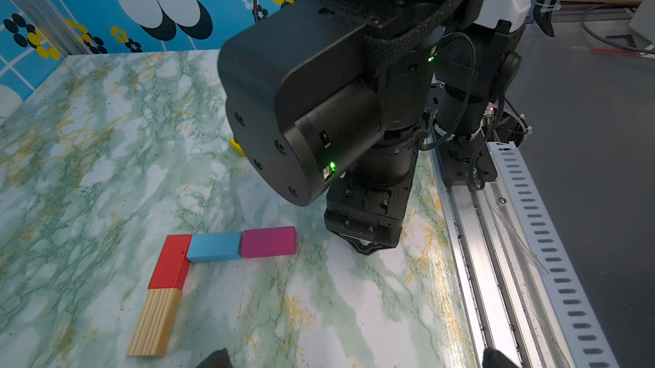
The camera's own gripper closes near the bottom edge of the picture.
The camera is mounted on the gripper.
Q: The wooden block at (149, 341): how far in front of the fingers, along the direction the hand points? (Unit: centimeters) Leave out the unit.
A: 11.2
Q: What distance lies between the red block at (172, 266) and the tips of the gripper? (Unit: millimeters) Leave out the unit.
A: 276
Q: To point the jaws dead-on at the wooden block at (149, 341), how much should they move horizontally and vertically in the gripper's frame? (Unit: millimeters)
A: left by 193 / down by 127
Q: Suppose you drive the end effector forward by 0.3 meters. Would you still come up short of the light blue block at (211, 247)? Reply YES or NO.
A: NO.
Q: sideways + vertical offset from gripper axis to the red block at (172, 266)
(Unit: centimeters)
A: left by 19.6 / down by 9.0
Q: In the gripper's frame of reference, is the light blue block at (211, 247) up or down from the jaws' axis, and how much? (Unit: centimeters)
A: down by 7.8
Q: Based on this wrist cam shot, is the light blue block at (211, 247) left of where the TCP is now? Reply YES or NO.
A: YES.
